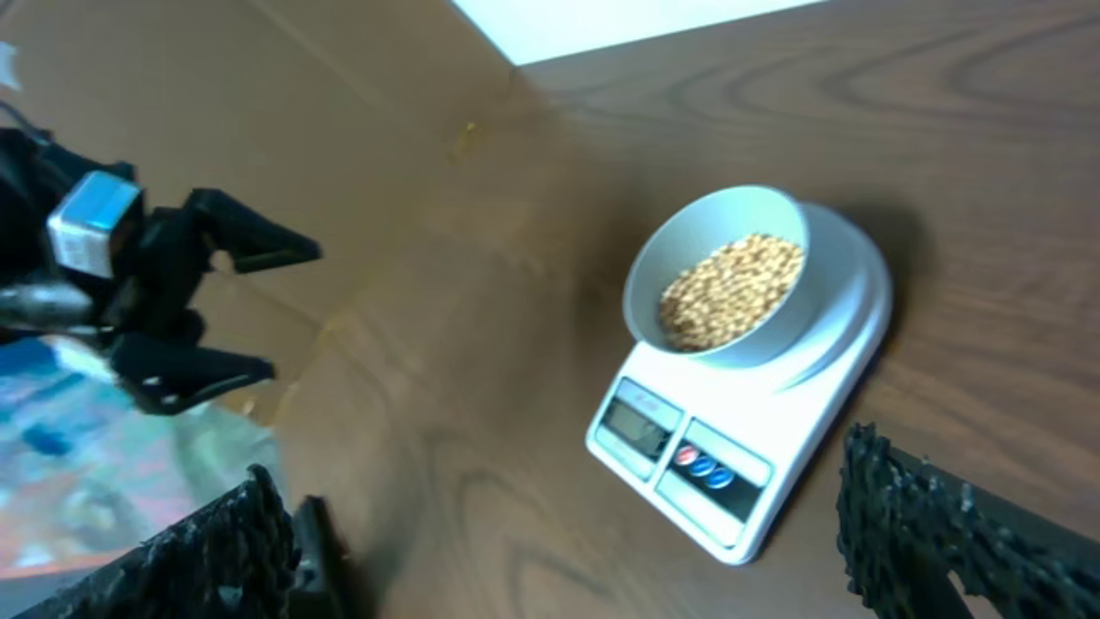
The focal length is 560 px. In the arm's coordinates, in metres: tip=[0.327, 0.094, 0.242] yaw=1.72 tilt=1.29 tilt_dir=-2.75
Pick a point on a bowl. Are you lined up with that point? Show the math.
Bowl: at (746, 208)
Spot straight below the gripper: below the image
Error right in the image ≈ 0.021 m
Error up in the image ≈ 0.255 m
Image right, in the arm's axes = (cos(yaw), sin(yaw)) = (cos(1.72), sin(1.72)) = (-0.149, 0.989)
Image up, in the arm's axes = (-sin(yaw), cos(yaw)) = (-0.989, -0.149)
Move = error right * image right + error up * image up = 0.021 * (-0.149, 0.989) + 0.255 * (-0.989, -0.149) = (-0.255, -0.017) m
New position = tip + move = (0.327, 0.094) + (-0.255, -0.017) = (0.072, 0.077) m
Length of the move = sqrt((-0.255)^2 + (-0.017)^2) = 0.256 m
Lined up (within 0.02 m)? 0.256 >= 0.02, so no
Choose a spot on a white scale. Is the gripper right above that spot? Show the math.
White scale: at (705, 432)
Spot straight below the gripper: below the image
Error right in the image ≈ -0.061 m
Error up in the image ≈ 0.150 m
Image right, in the arm's axes = (cos(yaw), sin(yaw)) = (cos(1.72), sin(1.72)) = (-0.149, 0.989)
Image up, in the arm's axes = (-sin(yaw), cos(yaw)) = (-0.989, -0.149)
Move = error right * image right + error up * image up = -0.061 * (-0.149, 0.989) + 0.150 * (-0.989, -0.149) = (-0.139, -0.083) m
New position = tip + move = (0.327, 0.094) + (-0.139, -0.083) = (0.188, 0.011) m
Length of the move = sqrt((-0.139)^2 + (-0.083)^2) = 0.162 m
Lined up (within 0.02 m)? 0.162 >= 0.02, so no
